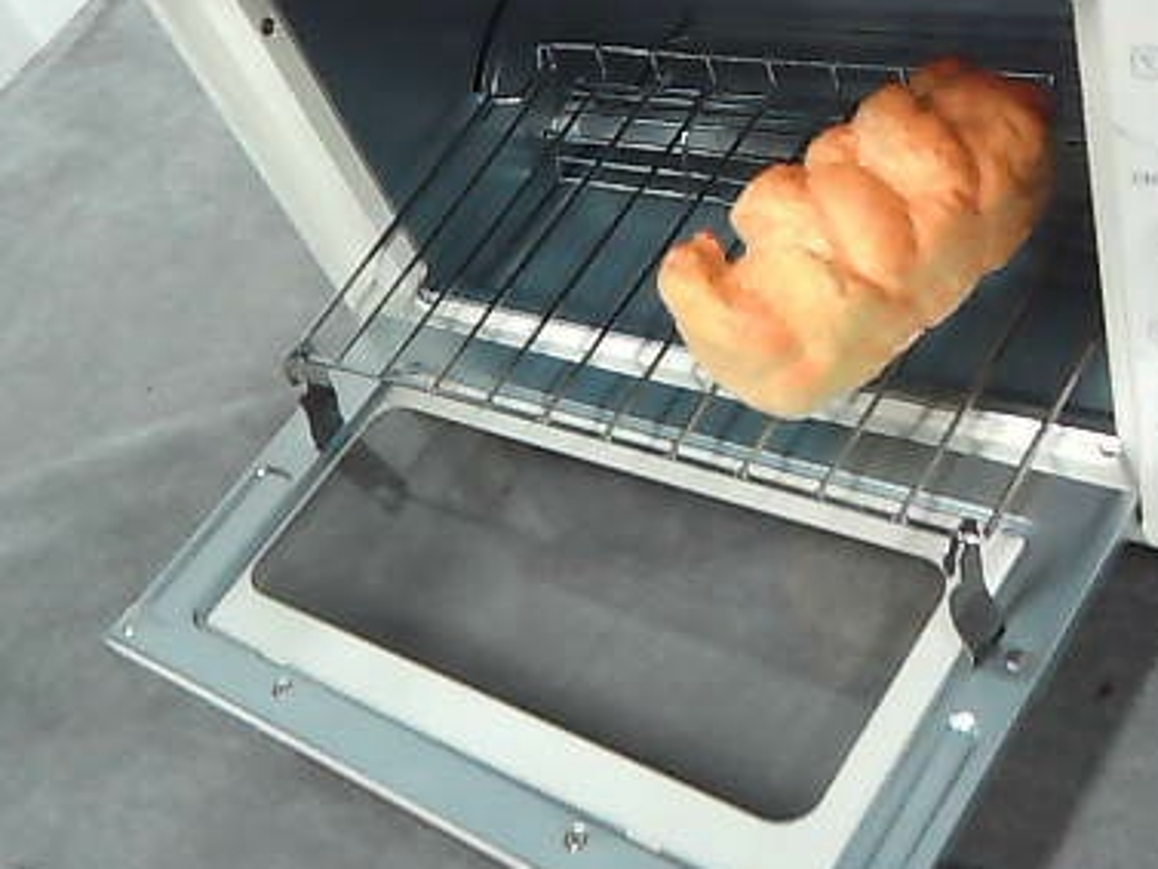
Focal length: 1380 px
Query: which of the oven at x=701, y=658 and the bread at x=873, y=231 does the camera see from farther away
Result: the oven
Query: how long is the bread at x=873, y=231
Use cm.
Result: about 10.6 cm
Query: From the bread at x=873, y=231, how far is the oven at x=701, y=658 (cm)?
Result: about 14.8 cm
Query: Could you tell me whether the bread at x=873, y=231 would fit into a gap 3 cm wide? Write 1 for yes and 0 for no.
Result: 0
